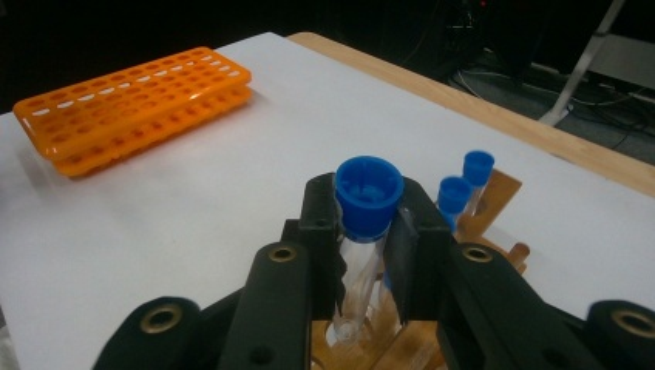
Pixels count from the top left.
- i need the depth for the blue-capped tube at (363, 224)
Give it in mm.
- 86 millimetres
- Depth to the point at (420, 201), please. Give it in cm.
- 9 centimetres
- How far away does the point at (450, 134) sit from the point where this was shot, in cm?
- 42 centimetres
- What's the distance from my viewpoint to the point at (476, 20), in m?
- 1.80 metres
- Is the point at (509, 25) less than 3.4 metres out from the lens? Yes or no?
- yes
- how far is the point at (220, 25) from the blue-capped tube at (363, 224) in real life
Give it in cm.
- 132 centimetres
